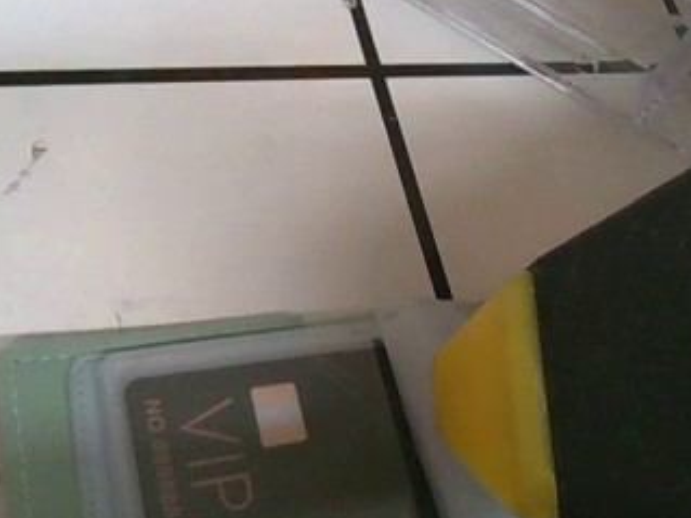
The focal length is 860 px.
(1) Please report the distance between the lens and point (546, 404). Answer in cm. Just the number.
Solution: 11.1
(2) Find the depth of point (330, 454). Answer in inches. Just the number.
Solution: 6.0
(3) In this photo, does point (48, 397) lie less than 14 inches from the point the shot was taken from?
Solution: yes
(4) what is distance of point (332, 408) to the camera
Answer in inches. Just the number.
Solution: 6.1
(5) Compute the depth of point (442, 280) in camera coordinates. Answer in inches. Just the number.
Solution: 7.3
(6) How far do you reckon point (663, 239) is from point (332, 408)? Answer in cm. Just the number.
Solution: 7.4
